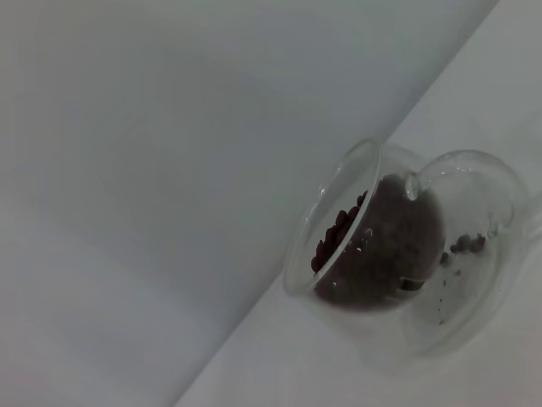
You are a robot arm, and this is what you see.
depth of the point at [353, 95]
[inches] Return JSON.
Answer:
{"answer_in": 21.2}
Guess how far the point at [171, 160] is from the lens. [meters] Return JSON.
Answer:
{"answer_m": 0.587}
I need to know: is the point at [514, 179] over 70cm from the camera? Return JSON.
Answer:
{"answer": false}
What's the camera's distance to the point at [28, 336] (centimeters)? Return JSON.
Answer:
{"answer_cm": 72.7}
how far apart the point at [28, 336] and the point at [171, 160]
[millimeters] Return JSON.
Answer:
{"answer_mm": 315}
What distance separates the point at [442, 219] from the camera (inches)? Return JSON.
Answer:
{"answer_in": 10.7}
